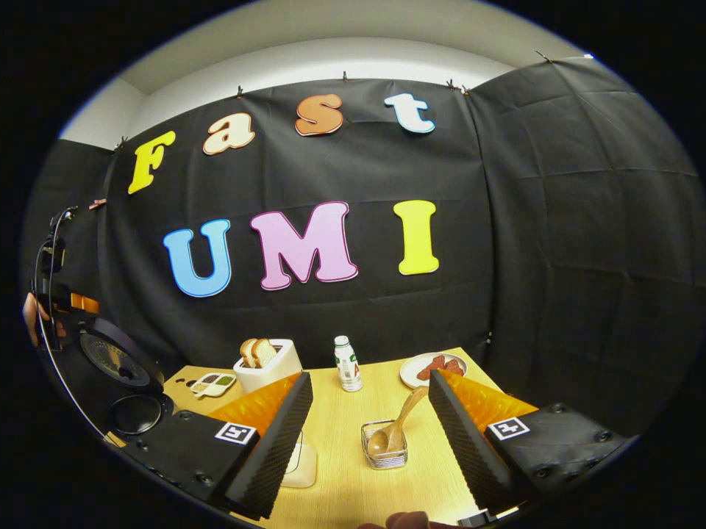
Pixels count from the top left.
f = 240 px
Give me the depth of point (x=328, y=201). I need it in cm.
81.4 centimetres.
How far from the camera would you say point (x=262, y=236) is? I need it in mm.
801 millimetres.
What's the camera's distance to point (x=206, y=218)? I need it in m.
0.771 metres.
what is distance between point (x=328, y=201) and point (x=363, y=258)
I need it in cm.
26.6 centimetres.
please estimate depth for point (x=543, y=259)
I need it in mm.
664 millimetres.
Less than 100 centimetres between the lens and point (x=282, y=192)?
Yes.
